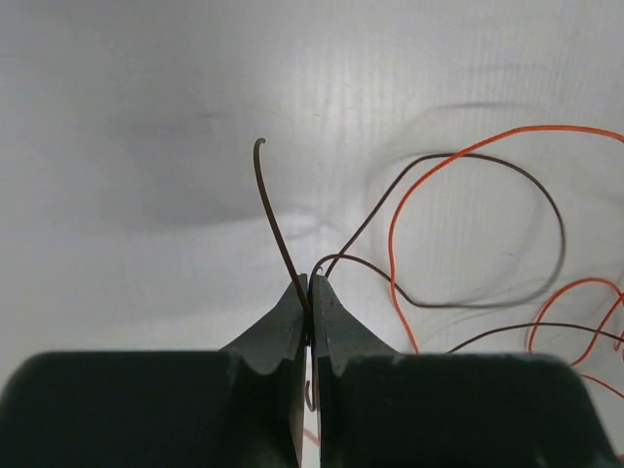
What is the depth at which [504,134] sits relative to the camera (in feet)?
0.577

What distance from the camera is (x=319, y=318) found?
0.097 m

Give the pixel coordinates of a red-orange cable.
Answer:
[392,254]

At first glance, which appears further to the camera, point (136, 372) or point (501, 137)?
point (501, 137)

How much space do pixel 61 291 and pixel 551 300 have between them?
10.65 inches

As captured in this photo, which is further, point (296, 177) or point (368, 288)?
point (368, 288)

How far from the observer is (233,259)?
0.595ft

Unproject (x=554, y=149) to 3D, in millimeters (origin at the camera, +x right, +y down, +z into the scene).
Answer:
(128, -47, 184)

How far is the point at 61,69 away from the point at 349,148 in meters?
0.114

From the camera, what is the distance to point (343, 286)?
198 mm

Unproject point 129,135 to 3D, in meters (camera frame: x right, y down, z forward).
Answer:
(-0.067, -0.043, 0.151)

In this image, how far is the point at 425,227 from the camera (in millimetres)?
191

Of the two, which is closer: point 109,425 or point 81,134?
point 109,425

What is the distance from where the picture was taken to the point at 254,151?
15.9 centimetres

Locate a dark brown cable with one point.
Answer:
(271, 215)

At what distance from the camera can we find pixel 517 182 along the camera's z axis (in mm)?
188

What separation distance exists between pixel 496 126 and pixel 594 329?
17.0cm

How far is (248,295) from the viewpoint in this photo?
0.191 m

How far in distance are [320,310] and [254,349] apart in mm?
29
